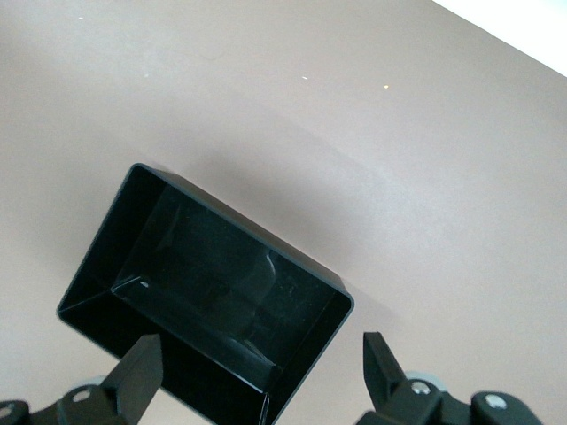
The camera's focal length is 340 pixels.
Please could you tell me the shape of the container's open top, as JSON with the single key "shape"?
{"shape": "rectangle with rounded corners"}
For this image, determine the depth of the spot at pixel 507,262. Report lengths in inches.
18.5
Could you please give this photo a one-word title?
Emptiness
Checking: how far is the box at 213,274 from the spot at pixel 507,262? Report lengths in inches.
16.7
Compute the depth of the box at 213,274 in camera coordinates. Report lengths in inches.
20.9
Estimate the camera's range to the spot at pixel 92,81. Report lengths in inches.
21.1
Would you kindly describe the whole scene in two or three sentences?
An open, empty black container sits at an angle on a plain, pale surface with a few tiny specks on it. Two dark gripper fingers reach in from the bottom edge of the photo, and a bright white area shows in the top right corner.
